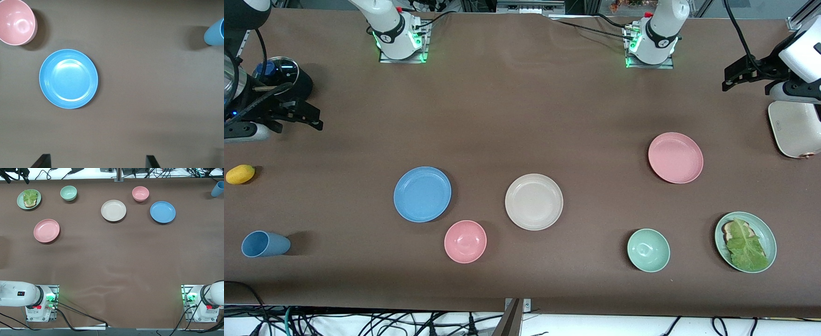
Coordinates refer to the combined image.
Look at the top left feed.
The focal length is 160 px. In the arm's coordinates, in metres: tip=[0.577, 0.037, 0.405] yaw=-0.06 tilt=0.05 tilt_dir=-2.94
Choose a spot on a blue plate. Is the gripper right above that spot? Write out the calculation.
Blue plate: pixel (68, 78)
Going straight down, the gripper lands at: (111, 102)
Offset right in the image ≈ -0.144 m
Offset up in the image ≈ 0.085 m
Image right, in the arm's axes = (cos(yaw), sin(yaw)) = (cos(-0.06), sin(-0.06)) = (0.998, -0.060)
Image up, in the arm's axes = (-sin(yaw), cos(yaw)) = (0.060, 0.998)
Move = offset right × image right + offset up × image up = -0.144 × (0.998, -0.060) + 0.085 × (0.060, 0.998) = (-0.139, 0.093) m
Goal = tip + move = (0.577, 0.037) + (-0.139, 0.093) = (0.438, 0.130) m
Distance to move = √((-0.139)² + 0.093²) = 0.167 m
Lined up (within 0.02 m)? 0.167 ≥ 0.02, so no
